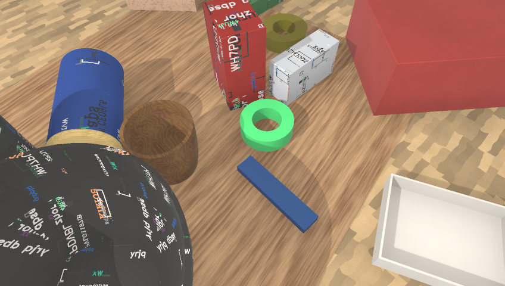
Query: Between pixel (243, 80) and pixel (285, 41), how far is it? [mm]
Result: 110
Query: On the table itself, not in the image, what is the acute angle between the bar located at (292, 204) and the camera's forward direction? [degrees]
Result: 41
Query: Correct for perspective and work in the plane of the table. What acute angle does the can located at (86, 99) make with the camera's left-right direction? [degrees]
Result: 77
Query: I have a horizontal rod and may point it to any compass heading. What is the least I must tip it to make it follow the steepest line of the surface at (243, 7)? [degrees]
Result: 0
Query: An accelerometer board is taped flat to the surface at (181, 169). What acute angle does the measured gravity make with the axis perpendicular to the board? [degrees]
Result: 84
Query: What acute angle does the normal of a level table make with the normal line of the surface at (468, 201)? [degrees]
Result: 89
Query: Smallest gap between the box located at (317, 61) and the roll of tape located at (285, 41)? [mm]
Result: 29
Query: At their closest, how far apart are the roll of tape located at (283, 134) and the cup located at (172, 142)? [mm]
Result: 49
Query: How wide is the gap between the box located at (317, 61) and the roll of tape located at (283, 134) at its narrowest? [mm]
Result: 13
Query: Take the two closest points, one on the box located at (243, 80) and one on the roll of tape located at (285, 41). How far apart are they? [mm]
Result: 44
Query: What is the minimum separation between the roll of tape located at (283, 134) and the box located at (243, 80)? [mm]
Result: 12
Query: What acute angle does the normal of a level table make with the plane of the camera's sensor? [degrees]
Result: 56
